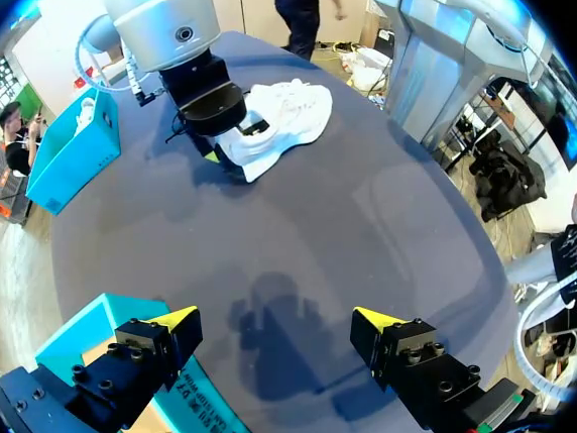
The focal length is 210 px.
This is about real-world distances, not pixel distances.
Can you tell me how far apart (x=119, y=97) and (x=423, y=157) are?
1047mm

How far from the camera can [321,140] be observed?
423 millimetres

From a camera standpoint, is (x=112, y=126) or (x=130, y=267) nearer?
(x=130, y=267)

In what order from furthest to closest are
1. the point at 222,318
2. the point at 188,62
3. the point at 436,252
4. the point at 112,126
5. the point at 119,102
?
1. the point at 119,102
2. the point at 112,126
3. the point at 436,252
4. the point at 222,318
5. the point at 188,62

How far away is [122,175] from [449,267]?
0.737 metres

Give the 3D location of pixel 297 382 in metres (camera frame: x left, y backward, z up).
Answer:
(-0.016, -0.246, -0.243)

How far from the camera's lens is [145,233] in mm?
332

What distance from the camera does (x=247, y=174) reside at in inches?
14.24

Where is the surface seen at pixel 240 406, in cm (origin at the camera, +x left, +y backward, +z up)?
(6.9, -22.3, -28.8)

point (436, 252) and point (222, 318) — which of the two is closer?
point (222, 318)

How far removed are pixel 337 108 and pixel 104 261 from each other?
0.630 m

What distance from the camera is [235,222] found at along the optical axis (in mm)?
346

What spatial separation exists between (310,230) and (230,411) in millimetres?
324

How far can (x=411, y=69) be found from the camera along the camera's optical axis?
522 millimetres

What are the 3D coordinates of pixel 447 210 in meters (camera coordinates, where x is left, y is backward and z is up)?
(-0.346, -0.370, 0.019)

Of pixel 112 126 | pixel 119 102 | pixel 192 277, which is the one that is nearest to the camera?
pixel 192 277

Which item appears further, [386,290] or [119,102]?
[119,102]

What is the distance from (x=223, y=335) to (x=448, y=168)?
155.9 centimetres

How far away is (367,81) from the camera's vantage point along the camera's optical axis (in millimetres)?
1679

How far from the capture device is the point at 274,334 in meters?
0.276

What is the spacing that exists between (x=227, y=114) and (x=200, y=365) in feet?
1.125

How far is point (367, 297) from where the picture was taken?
0.989 ft

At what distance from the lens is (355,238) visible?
340 millimetres
